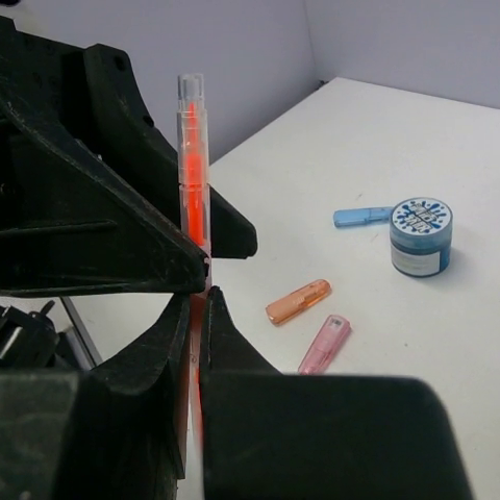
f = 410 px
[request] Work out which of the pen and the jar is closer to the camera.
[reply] I'd say the pen.
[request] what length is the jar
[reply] close to 9.1 centimeters
